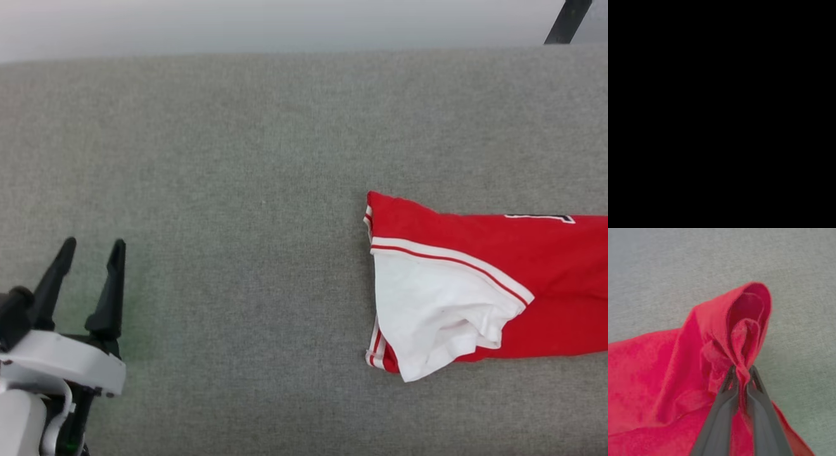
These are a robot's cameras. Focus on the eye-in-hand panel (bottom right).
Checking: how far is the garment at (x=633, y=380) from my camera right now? About 16.2 centimeters
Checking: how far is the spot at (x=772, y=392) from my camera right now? About 14.5 centimeters
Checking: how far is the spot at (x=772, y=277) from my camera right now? About 17.6 centimeters
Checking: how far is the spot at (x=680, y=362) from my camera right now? About 15.2 centimeters
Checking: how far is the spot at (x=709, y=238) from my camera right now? About 20.8 centimeters
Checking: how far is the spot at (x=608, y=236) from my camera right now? About 24.2 centimeters
